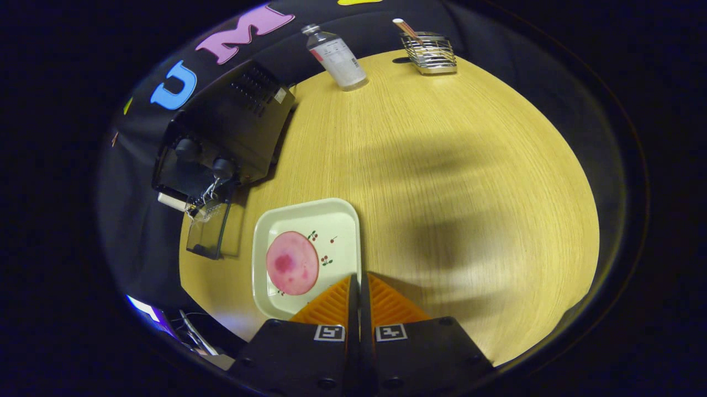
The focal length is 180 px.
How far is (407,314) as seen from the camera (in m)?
0.08

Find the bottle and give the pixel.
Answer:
(337, 55)

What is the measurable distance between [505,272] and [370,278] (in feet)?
0.41

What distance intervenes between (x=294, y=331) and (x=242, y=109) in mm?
313

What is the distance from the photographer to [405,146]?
0.628 ft

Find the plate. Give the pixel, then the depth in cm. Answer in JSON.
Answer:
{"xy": [342, 212], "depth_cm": 18.9}

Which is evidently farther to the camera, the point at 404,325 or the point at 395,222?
the point at 395,222

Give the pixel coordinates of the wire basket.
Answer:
(431, 52)

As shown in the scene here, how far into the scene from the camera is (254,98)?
8.61 inches

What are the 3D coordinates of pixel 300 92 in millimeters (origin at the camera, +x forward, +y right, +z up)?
(379, -159, 350)

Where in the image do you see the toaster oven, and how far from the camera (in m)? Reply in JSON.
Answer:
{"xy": [229, 129], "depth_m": 0.180}

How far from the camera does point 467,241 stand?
13.5cm

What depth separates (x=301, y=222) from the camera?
0.678ft

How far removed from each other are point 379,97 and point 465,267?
289 mm

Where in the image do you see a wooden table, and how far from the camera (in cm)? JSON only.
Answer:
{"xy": [442, 165], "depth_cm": 16.7}

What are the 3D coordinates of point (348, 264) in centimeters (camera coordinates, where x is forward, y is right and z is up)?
(16.7, -1.0, -6.5)

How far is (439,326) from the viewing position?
0.06 metres

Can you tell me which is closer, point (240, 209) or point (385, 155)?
point (385, 155)

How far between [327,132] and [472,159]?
8.19 inches

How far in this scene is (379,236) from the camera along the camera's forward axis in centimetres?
17.1

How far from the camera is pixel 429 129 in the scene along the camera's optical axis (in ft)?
0.61

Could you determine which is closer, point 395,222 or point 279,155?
point 395,222
